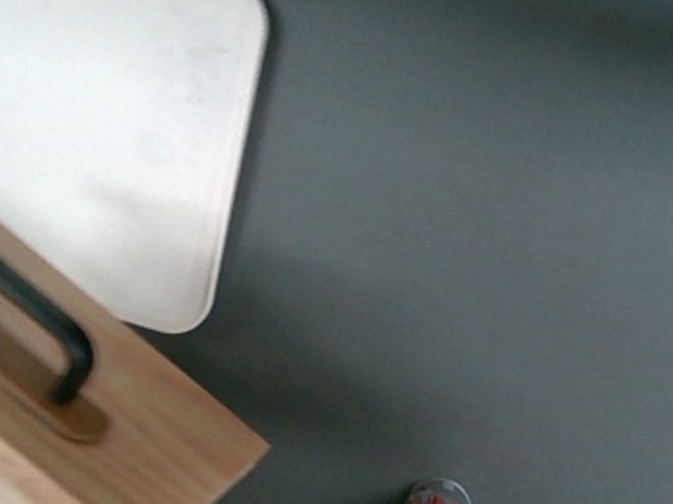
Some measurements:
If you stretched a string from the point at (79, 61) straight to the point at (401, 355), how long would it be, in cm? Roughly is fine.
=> 32 centimeters
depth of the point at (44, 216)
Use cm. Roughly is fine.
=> 63 centimeters
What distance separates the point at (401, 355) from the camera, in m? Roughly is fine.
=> 0.58 meters
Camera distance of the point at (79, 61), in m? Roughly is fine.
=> 0.61 meters
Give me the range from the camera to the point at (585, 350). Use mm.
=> 545 millimeters
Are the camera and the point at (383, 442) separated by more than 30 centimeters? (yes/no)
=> yes
